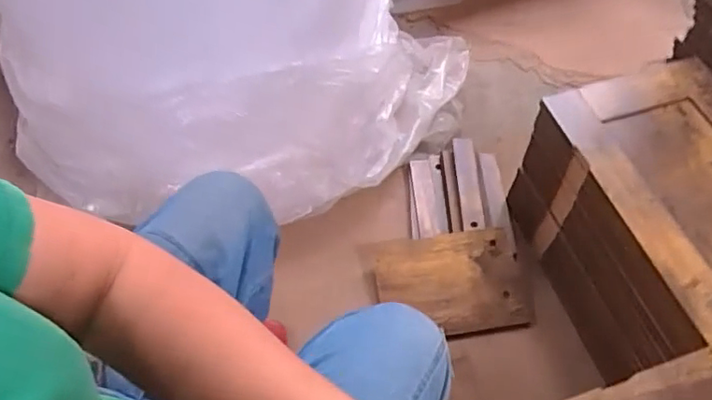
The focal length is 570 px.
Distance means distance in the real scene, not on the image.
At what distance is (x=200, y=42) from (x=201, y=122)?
0.130 m

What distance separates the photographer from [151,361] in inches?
12.47

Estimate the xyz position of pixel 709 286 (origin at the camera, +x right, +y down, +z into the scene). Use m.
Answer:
(0.434, 0.106, 0.696)

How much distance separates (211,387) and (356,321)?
28.3 centimetres

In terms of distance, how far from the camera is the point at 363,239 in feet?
3.471

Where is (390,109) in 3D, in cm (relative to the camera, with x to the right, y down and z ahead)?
(7.3, -19.2, 120.7)

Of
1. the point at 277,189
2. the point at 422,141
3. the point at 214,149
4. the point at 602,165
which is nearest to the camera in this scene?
the point at 602,165

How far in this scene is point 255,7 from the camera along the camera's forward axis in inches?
32.99

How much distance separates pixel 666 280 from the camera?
0.704 meters

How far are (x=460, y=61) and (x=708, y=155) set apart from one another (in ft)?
2.303

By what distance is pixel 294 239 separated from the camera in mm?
1050

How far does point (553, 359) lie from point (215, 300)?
2.444 ft

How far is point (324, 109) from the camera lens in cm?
95.8

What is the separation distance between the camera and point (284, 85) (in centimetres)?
91.0

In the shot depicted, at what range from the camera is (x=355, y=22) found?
1025mm

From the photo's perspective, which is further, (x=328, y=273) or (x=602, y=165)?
(x=328, y=273)

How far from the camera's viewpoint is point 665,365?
2.087ft

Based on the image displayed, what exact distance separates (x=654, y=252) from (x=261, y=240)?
0.493 meters

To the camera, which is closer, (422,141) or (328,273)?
(328,273)

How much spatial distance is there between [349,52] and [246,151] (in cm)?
25.7

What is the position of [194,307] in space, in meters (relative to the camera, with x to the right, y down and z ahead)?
(-0.095, 0.064, 0.334)

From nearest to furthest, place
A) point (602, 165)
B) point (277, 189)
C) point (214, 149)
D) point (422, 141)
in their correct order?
point (602, 165) → point (214, 149) → point (277, 189) → point (422, 141)

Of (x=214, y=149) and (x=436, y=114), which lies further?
(x=436, y=114)
